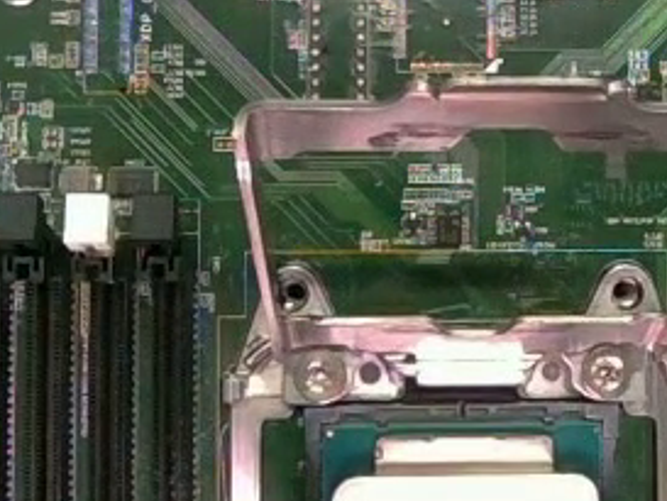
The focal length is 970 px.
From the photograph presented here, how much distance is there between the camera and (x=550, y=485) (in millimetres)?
151

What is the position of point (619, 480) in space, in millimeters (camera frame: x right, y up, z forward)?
(47, -37, 159)

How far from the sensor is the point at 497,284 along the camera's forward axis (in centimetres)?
16.4

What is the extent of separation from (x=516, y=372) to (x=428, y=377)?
0.047ft

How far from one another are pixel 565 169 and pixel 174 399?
0.248 feet

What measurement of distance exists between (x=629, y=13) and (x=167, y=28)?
0.260 ft

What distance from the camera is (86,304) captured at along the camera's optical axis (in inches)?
6.40

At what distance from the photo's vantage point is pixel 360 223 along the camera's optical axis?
0.164 meters

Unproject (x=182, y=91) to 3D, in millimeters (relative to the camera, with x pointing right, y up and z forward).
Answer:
(-25, 27, 165)

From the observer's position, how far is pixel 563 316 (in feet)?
0.522

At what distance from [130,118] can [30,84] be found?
0.018 metres

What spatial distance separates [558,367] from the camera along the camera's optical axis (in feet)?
0.519

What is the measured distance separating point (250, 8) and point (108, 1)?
0.079 feet

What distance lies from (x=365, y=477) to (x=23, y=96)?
0.085 metres

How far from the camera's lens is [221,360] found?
0.165m

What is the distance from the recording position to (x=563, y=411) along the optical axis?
15.5cm

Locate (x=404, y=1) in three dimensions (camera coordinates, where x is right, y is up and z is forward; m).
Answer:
(0.012, 0.043, 0.162)

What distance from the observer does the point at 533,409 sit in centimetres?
15.5
